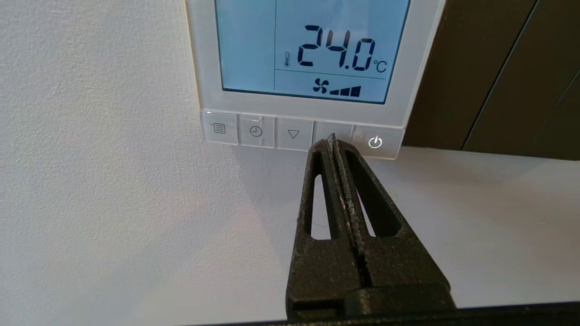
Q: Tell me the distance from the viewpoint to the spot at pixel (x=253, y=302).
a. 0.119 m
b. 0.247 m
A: b
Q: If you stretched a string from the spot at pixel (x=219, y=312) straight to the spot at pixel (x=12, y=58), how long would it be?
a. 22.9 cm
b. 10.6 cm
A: a
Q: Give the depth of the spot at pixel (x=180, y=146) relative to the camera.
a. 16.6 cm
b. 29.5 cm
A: a
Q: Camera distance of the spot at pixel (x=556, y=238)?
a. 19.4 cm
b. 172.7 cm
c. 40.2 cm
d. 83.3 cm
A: a
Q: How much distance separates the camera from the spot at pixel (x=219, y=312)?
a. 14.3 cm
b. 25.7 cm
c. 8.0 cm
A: b
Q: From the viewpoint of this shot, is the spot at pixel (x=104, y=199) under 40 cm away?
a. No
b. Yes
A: b
